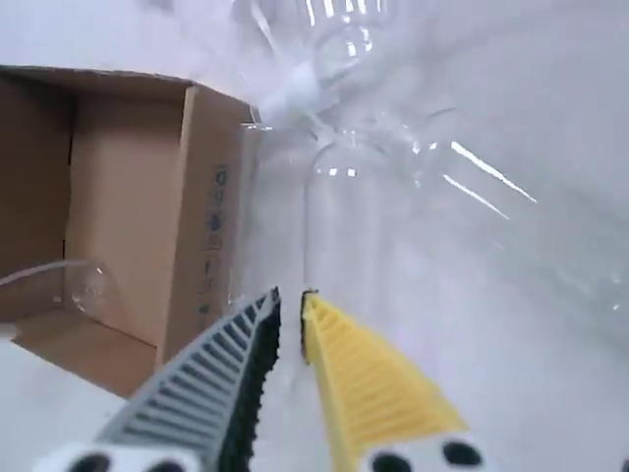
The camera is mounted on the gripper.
Point (578, 401) has a depth from the camera of 183 mm.
A straight line from point (609, 291) to point (245, 259) would be 181 mm long.
The actual distance between point (337, 212) and point (596, 56) is close to 131 mm.
The distance from the camera to point (596, 56) comes out to 181 mm.
As for point (26, 388) and point (609, 291), the farther away is point (26, 388).
Point (245, 259) has a depth from the camera of 262 mm.
